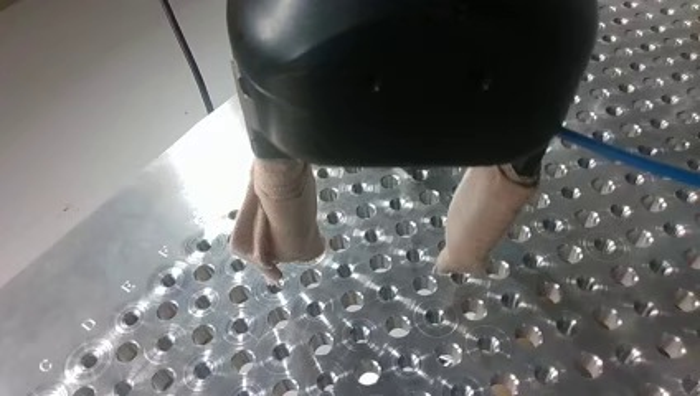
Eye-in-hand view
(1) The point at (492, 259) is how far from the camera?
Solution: ~19.6 cm
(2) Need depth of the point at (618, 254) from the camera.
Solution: ~19.1 cm
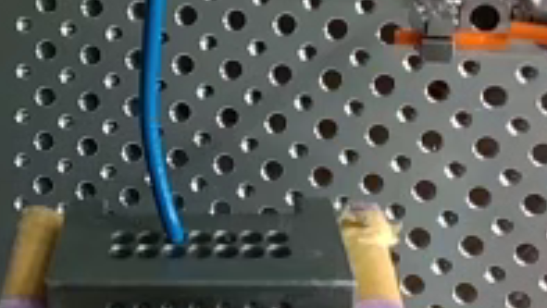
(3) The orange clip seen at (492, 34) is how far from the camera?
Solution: ~16.3 cm
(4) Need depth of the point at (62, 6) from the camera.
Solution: ~33.6 cm
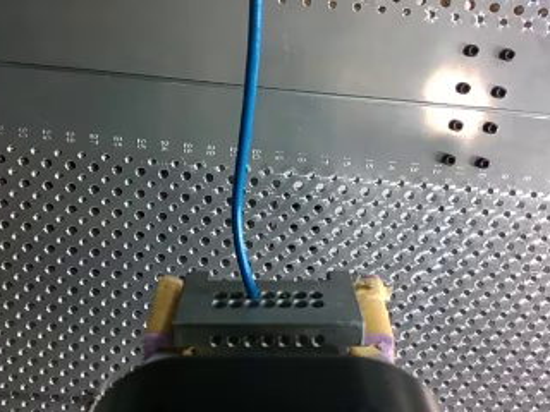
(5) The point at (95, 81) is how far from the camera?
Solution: ~42.9 cm
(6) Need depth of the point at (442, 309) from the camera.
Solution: ~50.1 cm
